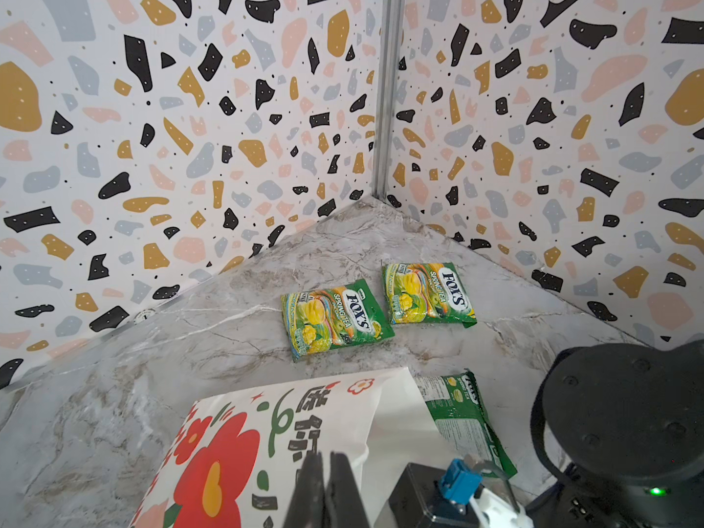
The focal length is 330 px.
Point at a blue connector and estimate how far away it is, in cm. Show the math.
Location: (459, 483)
Edges: (448, 500), (468, 468)
Apparent size = √((468 - 448)² + (500 - 468)²) = 38 px
Actual size ≈ 1.8 cm
Depth = focal length × actual size / apparent size = 330 × 1.8 / 38 = 15.6 cm
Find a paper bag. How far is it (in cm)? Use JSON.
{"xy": [211, 512], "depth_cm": 22.9}
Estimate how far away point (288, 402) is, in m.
0.249
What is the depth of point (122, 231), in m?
0.524
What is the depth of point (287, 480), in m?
0.199
